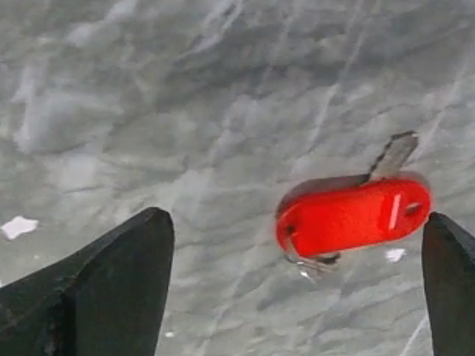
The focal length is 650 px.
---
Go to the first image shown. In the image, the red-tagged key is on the right.
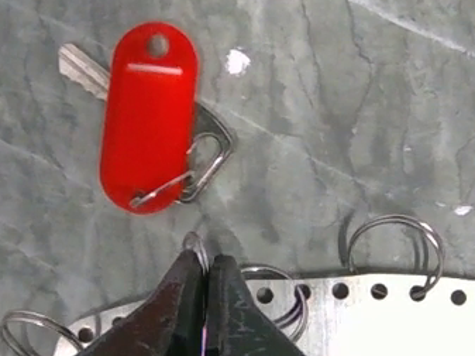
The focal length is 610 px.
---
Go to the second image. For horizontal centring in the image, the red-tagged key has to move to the right.
